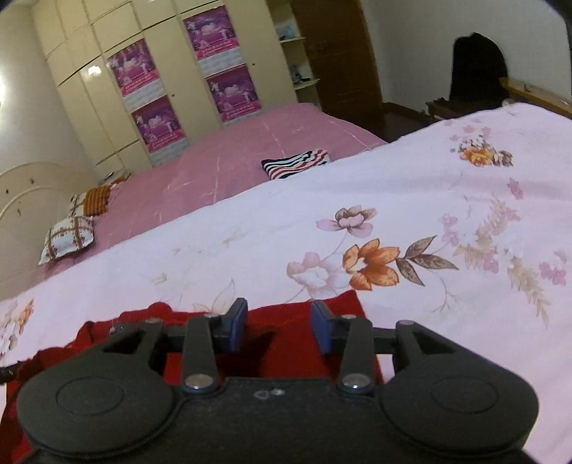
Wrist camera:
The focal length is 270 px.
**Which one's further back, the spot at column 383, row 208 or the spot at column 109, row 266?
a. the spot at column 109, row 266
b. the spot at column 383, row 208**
a

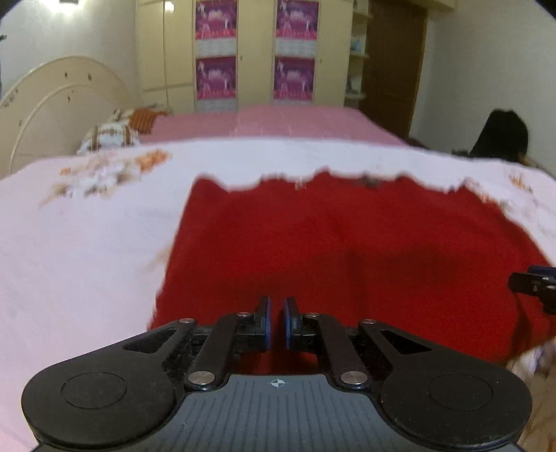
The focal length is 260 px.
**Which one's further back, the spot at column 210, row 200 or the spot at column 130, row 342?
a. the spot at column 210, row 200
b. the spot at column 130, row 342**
a

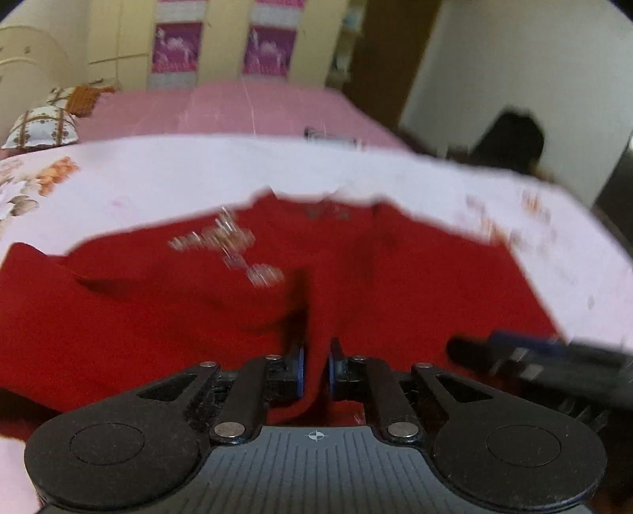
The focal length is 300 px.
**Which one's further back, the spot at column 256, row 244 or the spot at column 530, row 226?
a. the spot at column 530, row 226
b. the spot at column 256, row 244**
a

